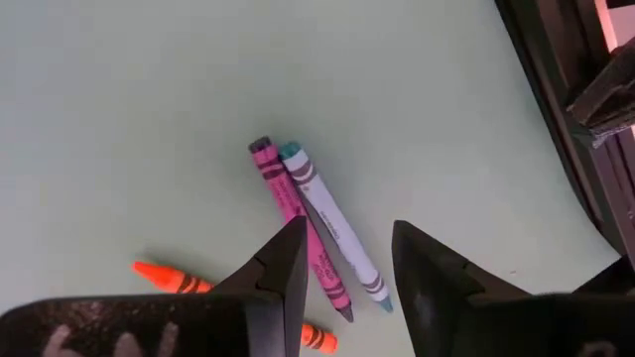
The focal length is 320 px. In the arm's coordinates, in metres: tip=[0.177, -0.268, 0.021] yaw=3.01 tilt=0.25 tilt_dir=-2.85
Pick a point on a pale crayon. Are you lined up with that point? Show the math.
Pale crayon: pixel (301, 168)
Spot straight below the gripper: (334, 211)
Error right in the picture ≈ -0.015 m
Error up in the picture ≈ 0.020 m
Picture right, in the arm's axes = (cos(yaw), sin(yaw)) = (cos(3.01), sin(3.01)) = (-0.991, 0.131)
Picture up, in the arm's axes = (-sin(yaw), cos(yaw)) = (-0.131, -0.991)
Move = error right · picture right + error up · picture up = -0.015 · (-0.991, 0.131) + 0.020 · (-0.131, -0.991) = (0.012, -0.022) m
Goal = tip + move = (0.177, -0.268) + (0.012, -0.022) = (0.189, -0.290) m
Distance to move = √(0.012² + (-0.022)²) = 0.025 m
Lined up (within 0.02 m)? 0.025 ≥ 0.02, so no
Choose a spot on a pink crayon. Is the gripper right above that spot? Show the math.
Pink crayon: pixel (263, 149)
Spot straight below the gripper: (334, 211)
Error right in the picture ≈ -0.028 m
Error up in the picture ≈ 0.027 m
Picture right, in the arm's axes = (cos(yaw), sin(yaw)) = (cos(3.01), sin(3.01)) = (-0.991, 0.131)
Picture up, in the arm's axes = (-sin(yaw), cos(yaw)) = (-0.131, -0.991)
Move = error right · picture right + error up · picture up = -0.028 · (-0.991, 0.131) + 0.027 · (-0.131, -0.991) = (0.024, -0.030) m
Goal = tip + move = (0.177, -0.268) + (0.024, -0.030) = (0.201, -0.298) m
Distance to move = √(0.024² + (-0.030)²) = 0.038 m
Lined up (within 0.02 m)? 0.038 ≥ 0.02, so no
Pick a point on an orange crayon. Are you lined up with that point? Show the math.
Orange crayon: pixel (175, 282)
Spot straight below the gripper: (334, 211)
Error right in the picture ≈ -0.064 m
Error up in the picture ≈ -0.026 m
Picture right, in the arm's axes = (cos(yaw), sin(yaw)) = (cos(3.01), sin(3.01)) = (-0.991, 0.131)
Picture up, in the arm's axes = (-sin(yaw), cos(yaw)) = (-0.131, -0.991)
Move = error right · picture right + error up · picture up = -0.064 · (-0.991, 0.131) + (-0.026) · (-0.131, -0.991) = (0.067, 0.017) m
Goal = tip + move = (0.177, -0.268) + (0.067, 0.017) = (0.244, -0.251) m
Distance to move = √(0.067² + 0.017²) = 0.069 m
Lined up (within 0.02 m)? 0.069 ≥ 0.02, so no
